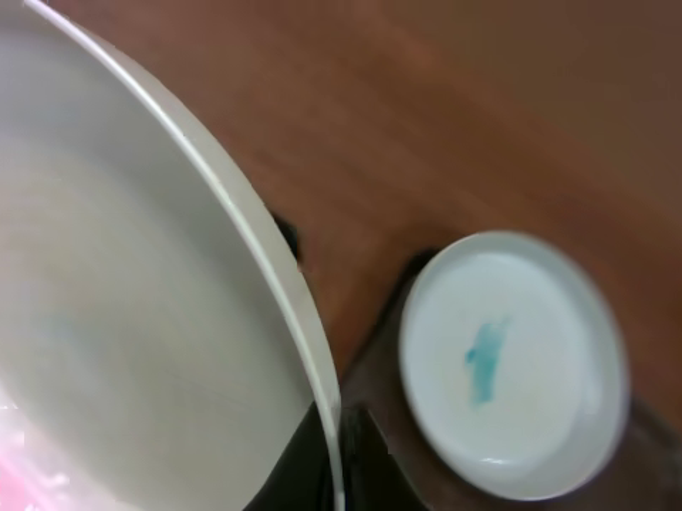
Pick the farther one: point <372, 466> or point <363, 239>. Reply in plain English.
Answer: Out of point <372, 466> and point <363, 239>, the one further from the camera is point <363, 239>.
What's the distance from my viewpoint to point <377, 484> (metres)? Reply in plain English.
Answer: Looking through the camera, point <377, 484> is about 0.061 metres away.
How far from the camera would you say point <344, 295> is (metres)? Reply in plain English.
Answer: Point <344, 295> sits 0.328 metres from the camera.
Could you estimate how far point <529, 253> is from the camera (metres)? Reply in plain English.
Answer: The estimated depth of point <529, 253> from the camera is 0.375 metres.
